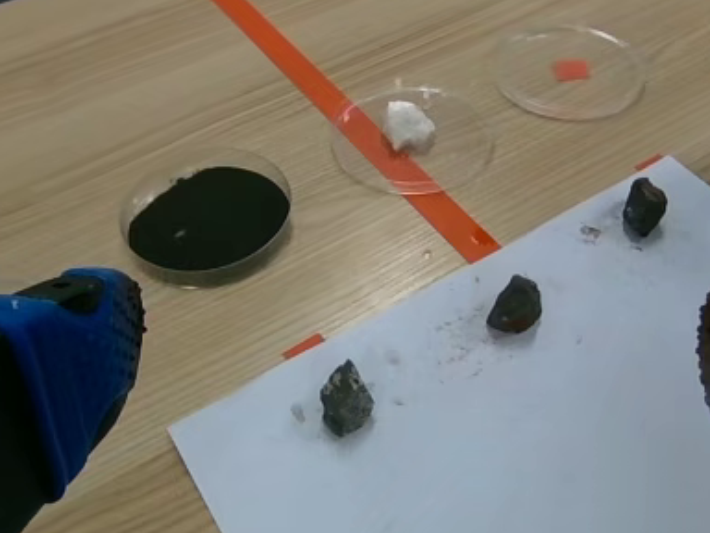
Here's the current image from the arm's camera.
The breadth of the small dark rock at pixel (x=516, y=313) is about 2 cm.
